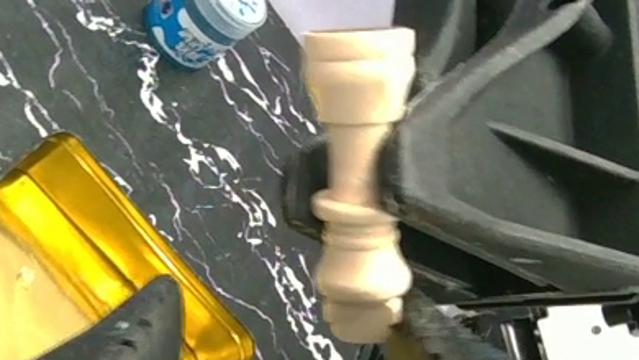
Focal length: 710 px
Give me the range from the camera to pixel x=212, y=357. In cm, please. It's 42.4 centimeters away.
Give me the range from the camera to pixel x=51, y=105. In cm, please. It's 43.5 centimeters away.
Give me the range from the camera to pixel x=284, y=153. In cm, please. It's 62.2 centimeters away.
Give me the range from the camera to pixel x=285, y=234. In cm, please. It's 57.5 centimeters away.
